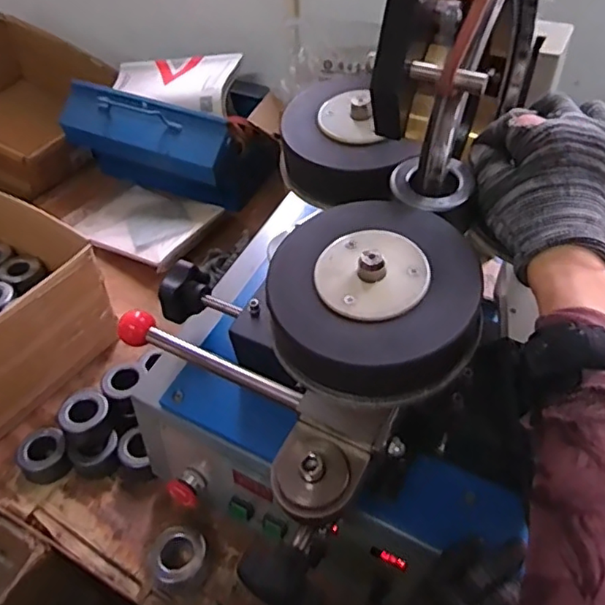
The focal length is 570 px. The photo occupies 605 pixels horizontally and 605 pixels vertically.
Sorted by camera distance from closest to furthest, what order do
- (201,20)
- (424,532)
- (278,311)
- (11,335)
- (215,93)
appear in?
(278,311)
(424,532)
(11,335)
(215,93)
(201,20)

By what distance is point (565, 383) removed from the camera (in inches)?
11.30

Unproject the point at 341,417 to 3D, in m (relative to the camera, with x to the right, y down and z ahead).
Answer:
(0.028, 0.082, 0.403)

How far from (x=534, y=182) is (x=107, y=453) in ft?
1.944

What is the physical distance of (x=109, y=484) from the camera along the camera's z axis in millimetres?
706

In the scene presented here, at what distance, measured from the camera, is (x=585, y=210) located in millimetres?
327

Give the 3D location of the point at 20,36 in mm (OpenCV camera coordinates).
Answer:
(-630, -596, 1271)

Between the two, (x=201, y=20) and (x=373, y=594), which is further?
(x=201, y=20)

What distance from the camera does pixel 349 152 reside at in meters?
0.439

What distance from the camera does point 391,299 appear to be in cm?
34.1

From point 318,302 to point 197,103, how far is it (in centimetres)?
77.3

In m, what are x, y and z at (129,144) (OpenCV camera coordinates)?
(-0.308, -0.282, 1.011)

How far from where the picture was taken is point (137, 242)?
0.986m

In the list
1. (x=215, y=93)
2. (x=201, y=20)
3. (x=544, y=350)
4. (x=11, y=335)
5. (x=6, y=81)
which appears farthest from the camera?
(x=6, y=81)

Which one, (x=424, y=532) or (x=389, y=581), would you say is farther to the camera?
(x=389, y=581)

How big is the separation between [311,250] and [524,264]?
0.130 metres

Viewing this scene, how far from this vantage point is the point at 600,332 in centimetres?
28.5

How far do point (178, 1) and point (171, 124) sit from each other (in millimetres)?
318

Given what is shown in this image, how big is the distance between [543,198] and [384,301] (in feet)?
0.359

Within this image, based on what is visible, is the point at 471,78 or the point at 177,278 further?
the point at 177,278

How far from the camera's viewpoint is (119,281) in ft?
3.215

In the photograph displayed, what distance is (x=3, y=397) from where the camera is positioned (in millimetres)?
710

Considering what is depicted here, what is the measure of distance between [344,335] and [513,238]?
0.388 feet
